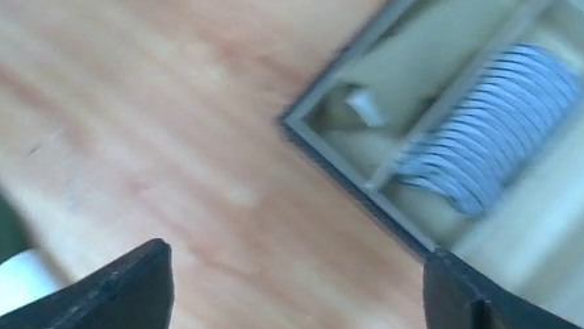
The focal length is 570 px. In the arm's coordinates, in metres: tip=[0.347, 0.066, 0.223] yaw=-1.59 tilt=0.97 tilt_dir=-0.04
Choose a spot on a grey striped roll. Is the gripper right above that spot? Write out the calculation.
Grey striped roll: pixel (462, 162)
Spot straight below the gripper: (301, 245)
Gap right in the image ≈ 0.086 m
Gap up in the image ≈ 0.045 m
Image right, in the arm's axes = (cos(yaw), sin(yaw)) = (cos(-1.59), sin(-1.59)) = (-0.019, -1.000)
Image up, in the arm's axes = (-sin(yaw), cos(yaw)) = (1.000, -0.019)
Move = gap right * image right + gap up * image up = 0.086 * (-0.019, -1.000) + 0.045 * (1.000, -0.019) = (0.043, -0.087) m
Target = tip + move = (0.347, 0.066) + (0.043, -0.087) = (0.390, -0.021) m
Distance to move = sqrt(0.043^2 + (-0.087)^2) = 0.097 m
Lined up (within 0.02 m)? 0.097 >= 0.02, so no
